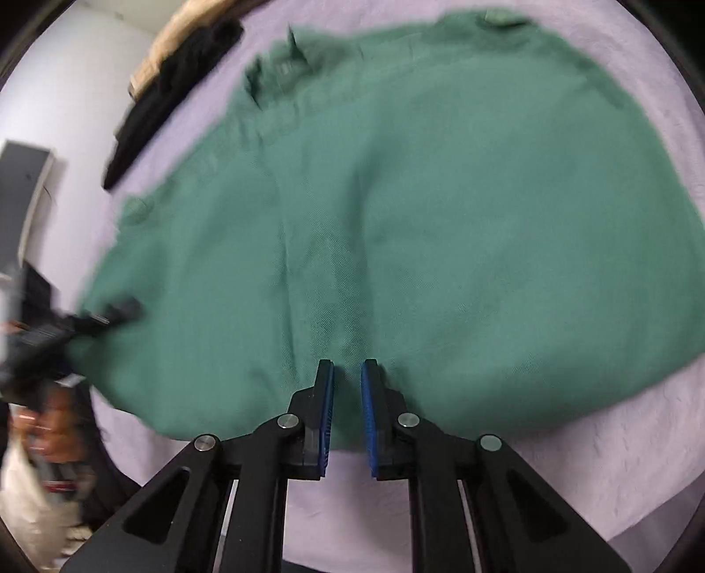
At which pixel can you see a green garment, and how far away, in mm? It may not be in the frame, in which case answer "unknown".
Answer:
column 419, row 221, 104 mm
